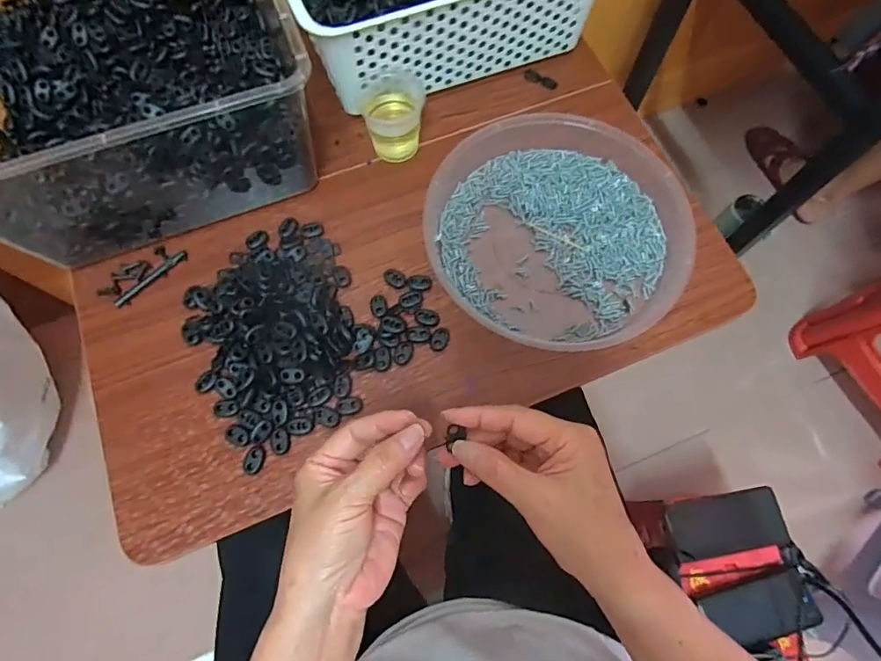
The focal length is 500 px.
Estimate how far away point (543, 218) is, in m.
0.441
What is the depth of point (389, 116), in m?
0.458
